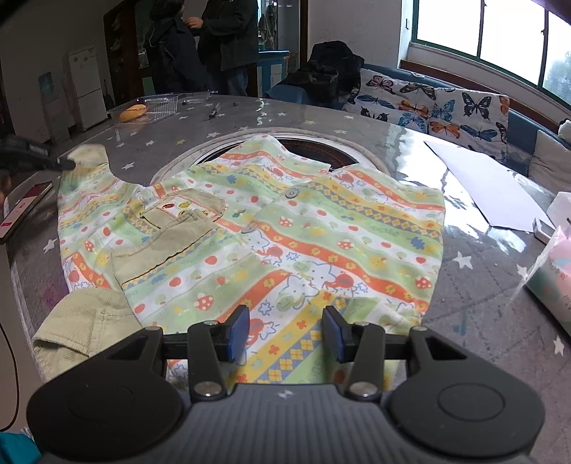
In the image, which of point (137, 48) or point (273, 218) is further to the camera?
point (137, 48)

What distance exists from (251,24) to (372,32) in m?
0.97

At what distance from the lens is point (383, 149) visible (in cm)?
39.1

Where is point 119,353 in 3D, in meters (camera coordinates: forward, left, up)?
(0.066, 0.052, -0.033)

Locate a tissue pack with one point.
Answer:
(553, 286)

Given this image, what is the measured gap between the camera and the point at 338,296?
0.580ft

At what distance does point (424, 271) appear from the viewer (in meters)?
0.19

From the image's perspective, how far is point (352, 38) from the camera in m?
1.53

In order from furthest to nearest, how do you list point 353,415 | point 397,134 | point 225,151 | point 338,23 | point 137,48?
point 137,48, point 338,23, point 397,134, point 225,151, point 353,415

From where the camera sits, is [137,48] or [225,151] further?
[137,48]

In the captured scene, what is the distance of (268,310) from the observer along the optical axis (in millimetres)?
169

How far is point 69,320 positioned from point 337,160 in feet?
1.19

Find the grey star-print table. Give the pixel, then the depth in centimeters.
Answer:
[161,146], 41.2 centimeters

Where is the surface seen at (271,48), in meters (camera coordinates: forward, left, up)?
(3.154, 0.201, 2.973)

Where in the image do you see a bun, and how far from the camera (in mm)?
(134, 111), 585 mm

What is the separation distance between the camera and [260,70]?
2766mm

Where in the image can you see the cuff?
(89, 154)

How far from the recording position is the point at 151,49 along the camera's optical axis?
1.02m

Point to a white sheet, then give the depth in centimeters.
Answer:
(493, 186), 32.7 centimeters

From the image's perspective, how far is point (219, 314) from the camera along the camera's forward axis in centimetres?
16.6

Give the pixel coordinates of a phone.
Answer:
[21,211]

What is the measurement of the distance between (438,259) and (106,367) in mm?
231

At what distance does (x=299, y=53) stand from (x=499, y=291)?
2.38 meters
